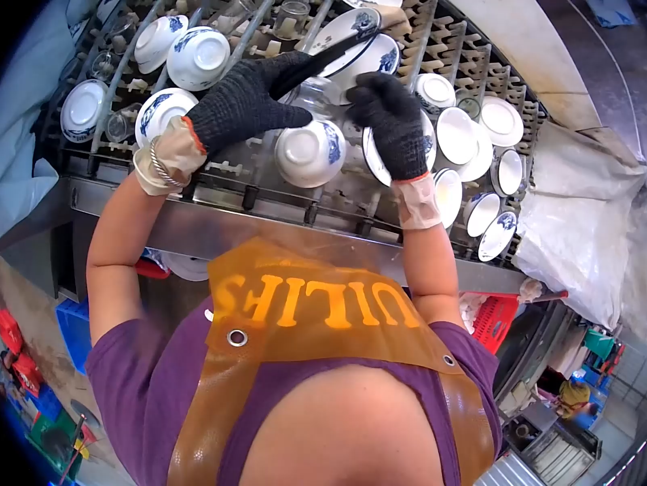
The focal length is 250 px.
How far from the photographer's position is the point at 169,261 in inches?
33.74

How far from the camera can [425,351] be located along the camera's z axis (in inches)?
7.61

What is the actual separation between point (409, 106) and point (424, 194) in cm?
10.3

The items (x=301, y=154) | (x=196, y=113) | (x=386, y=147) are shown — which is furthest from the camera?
(x=301, y=154)

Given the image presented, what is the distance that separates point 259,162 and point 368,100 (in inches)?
6.94

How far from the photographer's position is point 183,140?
0.571 feet

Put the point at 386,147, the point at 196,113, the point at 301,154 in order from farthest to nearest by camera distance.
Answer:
the point at 301,154 → the point at 386,147 → the point at 196,113

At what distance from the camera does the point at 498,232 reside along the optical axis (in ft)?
1.728

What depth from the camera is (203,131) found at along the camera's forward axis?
0.585ft

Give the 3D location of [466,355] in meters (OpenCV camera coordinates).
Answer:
(0.153, 0.124, 0.218)

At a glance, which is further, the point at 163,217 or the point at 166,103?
the point at 163,217

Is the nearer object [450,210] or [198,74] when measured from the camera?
[198,74]

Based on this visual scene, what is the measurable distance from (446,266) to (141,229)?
391 millimetres

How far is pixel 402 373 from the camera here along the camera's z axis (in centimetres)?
15.7

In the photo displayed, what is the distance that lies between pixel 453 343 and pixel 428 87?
1.429 feet

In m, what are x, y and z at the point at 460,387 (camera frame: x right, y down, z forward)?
(0.117, 0.129, 0.168)

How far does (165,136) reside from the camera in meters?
0.173

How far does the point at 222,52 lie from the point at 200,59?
3.8 cm

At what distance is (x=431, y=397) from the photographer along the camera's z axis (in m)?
0.148

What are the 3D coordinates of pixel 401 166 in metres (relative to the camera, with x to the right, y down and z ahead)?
(0.084, -0.083, 0.254)

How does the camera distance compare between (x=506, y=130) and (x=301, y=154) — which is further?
(x=506, y=130)

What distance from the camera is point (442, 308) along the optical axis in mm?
301

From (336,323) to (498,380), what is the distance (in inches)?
87.67
